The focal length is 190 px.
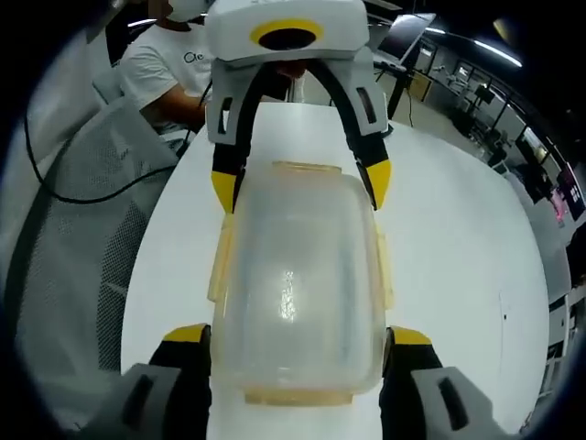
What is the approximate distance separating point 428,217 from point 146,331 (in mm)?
400

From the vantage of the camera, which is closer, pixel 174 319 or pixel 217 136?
pixel 217 136

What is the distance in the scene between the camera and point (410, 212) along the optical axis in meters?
0.243

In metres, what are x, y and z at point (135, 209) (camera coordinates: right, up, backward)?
(-0.234, 0.037, -0.214)

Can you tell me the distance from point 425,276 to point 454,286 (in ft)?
0.200

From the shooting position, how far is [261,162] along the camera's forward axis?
26.8 centimetres

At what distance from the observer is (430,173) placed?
0.298m

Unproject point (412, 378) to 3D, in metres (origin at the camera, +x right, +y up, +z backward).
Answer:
(0.060, -0.072, -0.063)

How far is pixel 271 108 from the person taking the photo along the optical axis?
365 millimetres

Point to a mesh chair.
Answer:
(96, 220)

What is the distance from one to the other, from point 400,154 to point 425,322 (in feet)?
0.994

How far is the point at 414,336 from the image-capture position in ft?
0.332

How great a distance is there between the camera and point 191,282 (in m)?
0.178

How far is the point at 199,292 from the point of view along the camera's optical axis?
174 millimetres

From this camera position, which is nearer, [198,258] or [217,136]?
[217,136]

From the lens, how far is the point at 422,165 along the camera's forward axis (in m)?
0.308

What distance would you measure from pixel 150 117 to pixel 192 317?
2.103ft
